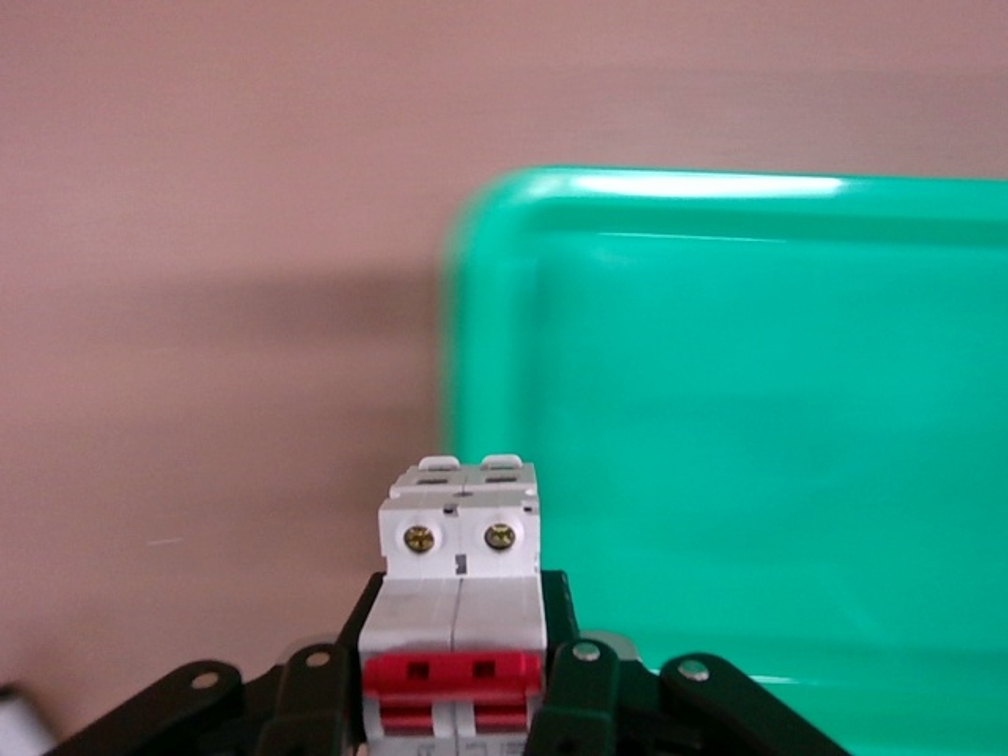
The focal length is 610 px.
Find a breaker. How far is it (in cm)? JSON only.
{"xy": [452, 633], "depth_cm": 11.7}
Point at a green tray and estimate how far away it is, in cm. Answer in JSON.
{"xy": [744, 370], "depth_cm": 26.6}
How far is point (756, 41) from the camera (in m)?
0.236
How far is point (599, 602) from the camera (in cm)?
29.6
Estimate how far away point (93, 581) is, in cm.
30.9
